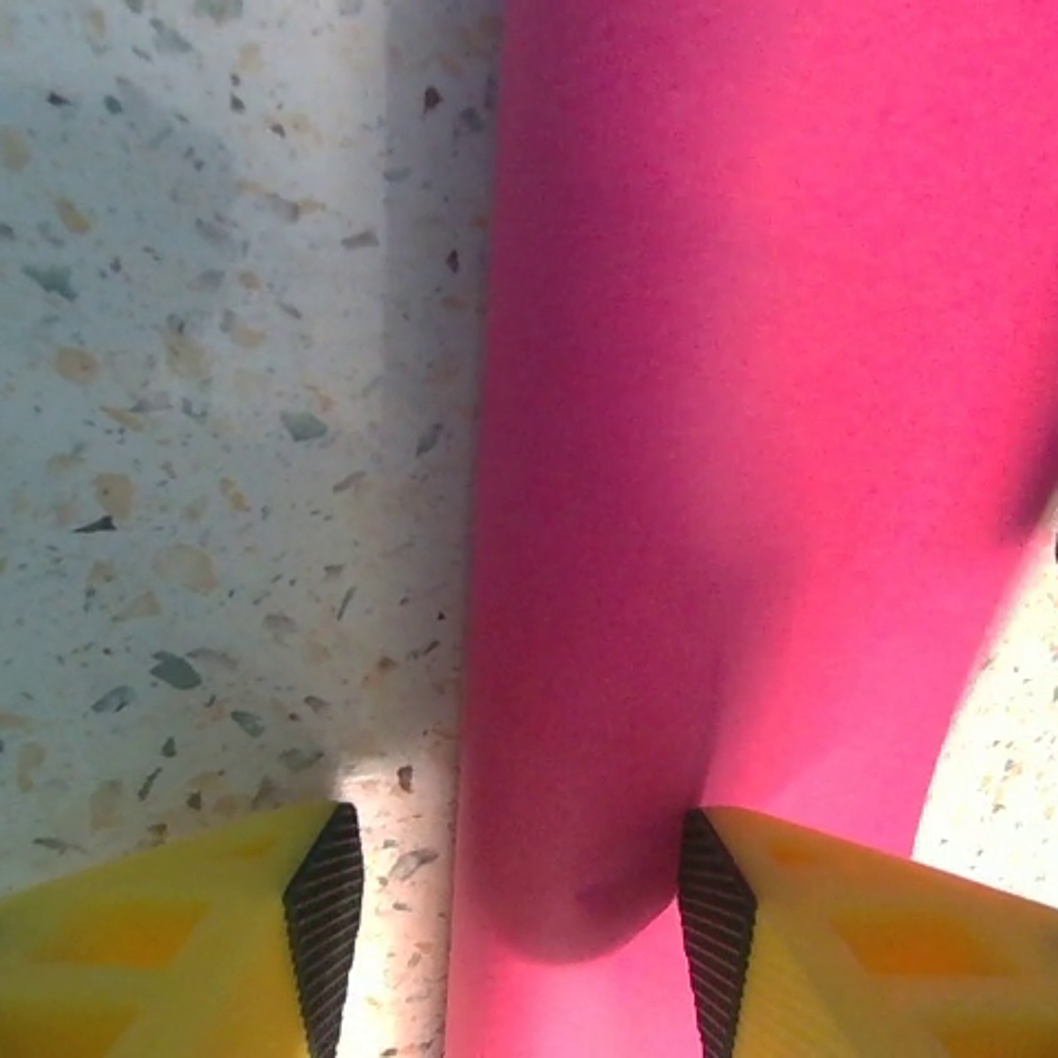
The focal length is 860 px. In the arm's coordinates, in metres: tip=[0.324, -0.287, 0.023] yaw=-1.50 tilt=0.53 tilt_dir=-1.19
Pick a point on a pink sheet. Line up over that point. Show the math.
Pink sheet: pixel (829, 252)
Where the gripper would land: (520, 843)
Offset right in the image: about 0.028 m
Offset up in the image: about 0.061 m
Image right, in the arm's axes = (cos(yaw), sin(yaw)) = (cos(-1.50), sin(-1.50)) = (0.071, -0.997)
Image up, in the arm's axes = (-sin(yaw), cos(yaw)) = (0.997, 0.071)
Move = offset right * image right + offset up * image up = 0.028 * (0.071, -0.997) + 0.061 * (0.997, 0.071) = (0.063, -0.024) m
New position = tip + move = (0.324, -0.287) + (0.063, -0.024) = (0.387, -0.311) m
Distance to move = sqrt(0.063^2 + (-0.024)^2) = 0.067 m
Lined up before the move (within 0.02 m)? 0.067 >= 0.02, so no
